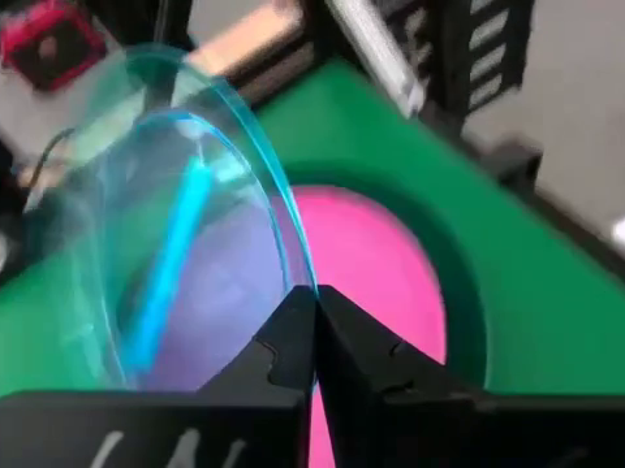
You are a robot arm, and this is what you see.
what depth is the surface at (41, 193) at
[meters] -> 0.416m
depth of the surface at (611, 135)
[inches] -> 46.1in
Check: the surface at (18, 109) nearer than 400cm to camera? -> yep
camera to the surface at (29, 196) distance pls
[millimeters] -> 402mm
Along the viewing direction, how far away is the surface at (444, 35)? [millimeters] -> 486mm
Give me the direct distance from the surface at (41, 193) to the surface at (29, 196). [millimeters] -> 15mm
